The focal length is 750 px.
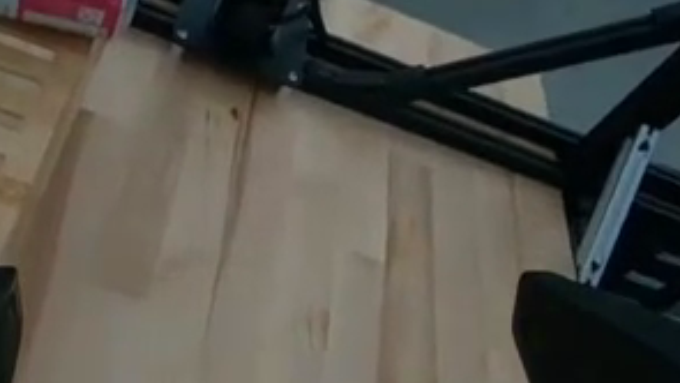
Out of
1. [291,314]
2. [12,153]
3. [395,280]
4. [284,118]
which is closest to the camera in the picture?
[12,153]

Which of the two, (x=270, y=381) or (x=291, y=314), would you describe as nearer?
(x=270, y=381)

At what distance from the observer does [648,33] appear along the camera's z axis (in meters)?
0.652

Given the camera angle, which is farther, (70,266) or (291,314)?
(291,314)

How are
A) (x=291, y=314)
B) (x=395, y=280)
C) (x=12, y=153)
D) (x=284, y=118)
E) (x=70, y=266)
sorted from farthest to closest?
(x=284, y=118) > (x=395, y=280) > (x=291, y=314) > (x=70, y=266) > (x=12, y=153)

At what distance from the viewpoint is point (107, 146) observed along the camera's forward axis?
57.3cm

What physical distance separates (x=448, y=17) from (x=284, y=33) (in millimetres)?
2001

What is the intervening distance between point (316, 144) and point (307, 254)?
12.5 cm

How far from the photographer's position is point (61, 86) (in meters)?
0.369

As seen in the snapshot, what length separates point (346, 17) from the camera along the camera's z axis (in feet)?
2.683

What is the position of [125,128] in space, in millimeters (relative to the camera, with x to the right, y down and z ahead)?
(-176, -52, 593)

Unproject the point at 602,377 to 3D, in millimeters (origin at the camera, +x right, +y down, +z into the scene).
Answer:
(30, 22, 94)

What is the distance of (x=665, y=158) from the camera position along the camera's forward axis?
268.1 centimetres

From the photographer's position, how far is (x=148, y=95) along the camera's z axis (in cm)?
62.5

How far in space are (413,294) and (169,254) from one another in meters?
0.208

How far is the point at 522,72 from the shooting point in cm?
68.9

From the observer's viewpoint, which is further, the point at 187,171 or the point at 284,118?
the point at 284,118

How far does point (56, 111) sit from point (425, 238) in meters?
0.389

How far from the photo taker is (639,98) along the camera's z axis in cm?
71.9

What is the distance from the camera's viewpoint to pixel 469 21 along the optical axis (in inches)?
103.93

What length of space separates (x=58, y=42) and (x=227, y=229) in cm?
23.1

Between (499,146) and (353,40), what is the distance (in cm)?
18.3

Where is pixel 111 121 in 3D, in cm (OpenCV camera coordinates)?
(-18.7, -5.7, 58.9)
